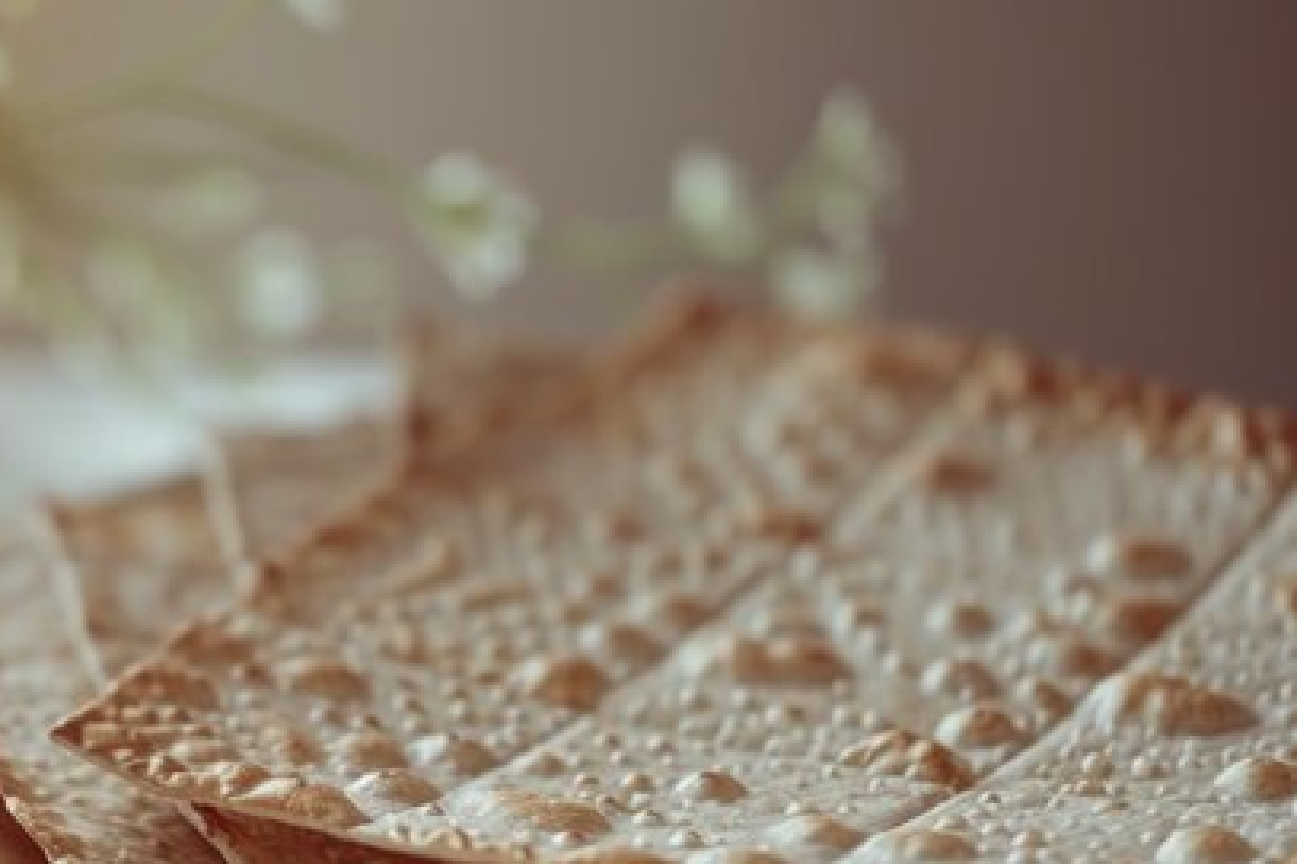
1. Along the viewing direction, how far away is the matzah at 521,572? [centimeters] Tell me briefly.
The matzah at 521,572 appears at a camera distance of 58.9 cm.
